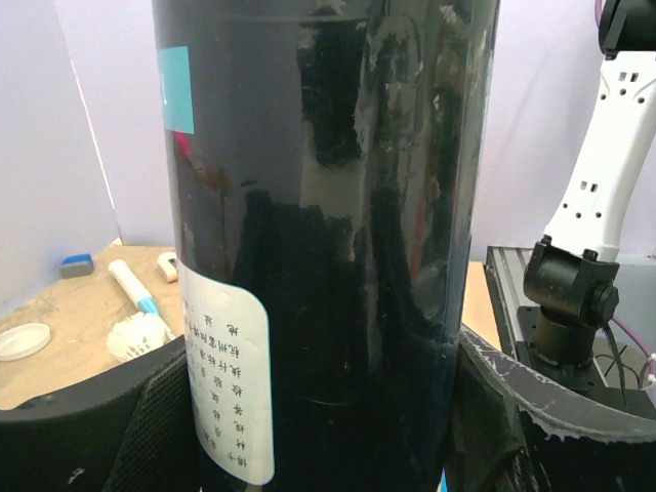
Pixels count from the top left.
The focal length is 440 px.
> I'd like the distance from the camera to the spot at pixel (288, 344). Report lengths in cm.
7.8 cm
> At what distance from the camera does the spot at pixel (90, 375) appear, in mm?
539 mm
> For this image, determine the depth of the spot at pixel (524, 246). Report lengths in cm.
75.8 cm
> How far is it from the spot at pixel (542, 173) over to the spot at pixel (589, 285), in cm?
34.7 cm
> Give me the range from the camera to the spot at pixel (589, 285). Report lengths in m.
0.406 m
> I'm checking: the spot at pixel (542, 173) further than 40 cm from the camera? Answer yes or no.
yes
